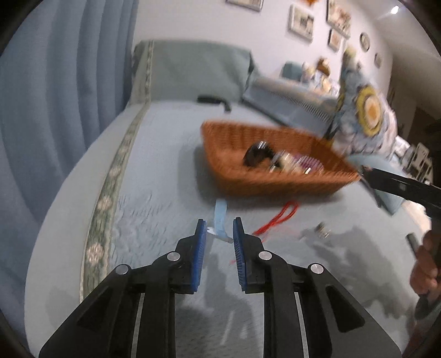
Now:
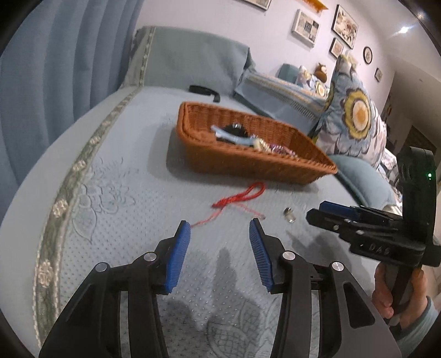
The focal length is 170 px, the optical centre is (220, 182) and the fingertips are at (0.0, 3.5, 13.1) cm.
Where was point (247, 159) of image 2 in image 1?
[279, 183]
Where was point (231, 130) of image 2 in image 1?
[256, 151]
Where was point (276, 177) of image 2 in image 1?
[304, 192]
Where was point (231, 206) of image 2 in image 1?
[269, 230]
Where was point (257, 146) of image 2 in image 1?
[283, 166]
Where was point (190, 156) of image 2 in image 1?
[223, 185]
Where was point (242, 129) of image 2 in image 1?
[266, 148]
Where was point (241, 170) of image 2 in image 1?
[272, 191]
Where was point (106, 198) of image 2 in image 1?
[144, 240]
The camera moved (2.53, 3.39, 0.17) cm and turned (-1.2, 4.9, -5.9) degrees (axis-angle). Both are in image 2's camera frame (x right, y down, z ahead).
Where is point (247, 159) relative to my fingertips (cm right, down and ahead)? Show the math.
Same point in image 1: (279, 183)
Lens distortion: small
Corrected for the turn = (279, 183) rotated by (1.2, -4.9, 5.9) degrees = (263, 185)
Parallax in y = 185 - 159 = 26 px
Pixels from centre = 185 - 182 = 3 px
Depth = (focal length * move down - pixels from centre * move ahead) / parallax = (170 * 3.39 - 3 * 0.17) / 26 = (576.3 - 0.51) / 26 = 575.79 / 26 = 22.1 cm
Right of the camera = (x - centre x) * depth / focal length = (247 - 220) * 22.1 / 170 = 3.5 cm
Down from the camera = (y - centre y) * depth / focal length = (159 - 182) * 22.1 / 170 = -3.0 cm
From the fingertips = (right, down, depth) - fingertips = (3.5, -3.0, 22.1) - (0.0, 3.5, 13.1) = (3.5, -6.5, 9.0) cm
Between the fingers? no
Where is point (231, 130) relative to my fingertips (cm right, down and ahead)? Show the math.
Same point in image 1: (256, 151)
Lens distortion: small
Corrected for the turn = (256, 151) rotated by (1.2, -4.9, 5.9) degrees = (244, 151)
Parallax in y = 151 - 130 = 21 px
Pixels from centre = 151 - 182 = -31 px
Depth = (focal length * move down - pixels from centre * move ahead) / parallax = (170 * 3.39 - (-31) * 0.17) / 21 = (576.3 - (-5.27)) / 21 = 581.57 / 21 = 27.7 cm
Right of the camera ~ 1.8 cm
Down from the camera ~ -8.7 cm
From the fingertips = (right, down, depth) - fingertips = (1.8, -8.7, 27.7) - (0.0, 3.5, 13.1) = (1.8, -12.2, 14.6) cm
Between the fingers? no
